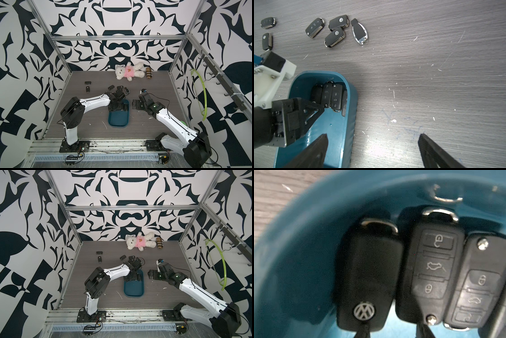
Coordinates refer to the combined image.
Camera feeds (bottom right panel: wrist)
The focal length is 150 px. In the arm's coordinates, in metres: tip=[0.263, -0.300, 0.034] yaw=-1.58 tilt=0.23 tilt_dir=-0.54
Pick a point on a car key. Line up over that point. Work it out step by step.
Car key: at (370, 277)
Where the gripper would land: (387, 315)
Error right in the image ≈ -0.011 m
Error up in the image ≈ 0.036 m
Image right, in the arm's axes = (cos(yaw), sin(yaw)) = (cos(-1.58), sin(-1.58)) = (-0.009, -1.000)
Image up, in the arm's axes = (-sin(yaw), cos(yaw)) = (1.000, -0.009)
Move = error right × image right + error up × image up = -0.011 × (-0.009, -1.000) + 0.036 × (1.000, -0.009) = (0.036, 0.011) m
Goal = tip + move = (0.263, -0.300) + (0.036, 0.011) = (0.299, -0.289) m
Length of the move = √(0.036² + 0.011²) = 0.038 m
Lined up before the move (within 0.02 m)? 0.038 ≥ 0.02, so no
